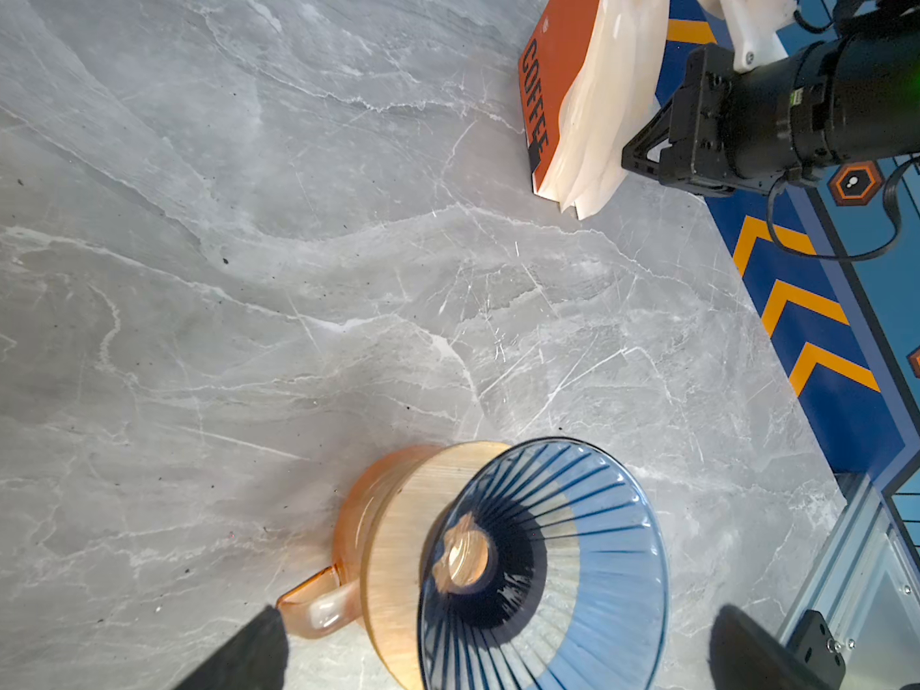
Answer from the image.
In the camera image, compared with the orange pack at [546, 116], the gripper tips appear lower.
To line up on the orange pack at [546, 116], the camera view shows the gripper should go up.
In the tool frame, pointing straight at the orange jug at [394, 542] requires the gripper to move down.
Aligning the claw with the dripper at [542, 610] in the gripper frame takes 1.9 cm to the right and 7.7 cm down.
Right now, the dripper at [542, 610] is 10.1 cm from the gripper tips.
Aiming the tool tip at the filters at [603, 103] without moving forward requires 7.5 cm to the right and 11.3 cm up.
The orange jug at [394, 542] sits 8.6 cm from the gripper's fingertips.
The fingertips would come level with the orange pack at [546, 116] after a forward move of 33.5 cm.
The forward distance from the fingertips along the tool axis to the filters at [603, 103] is 28.9 cm.
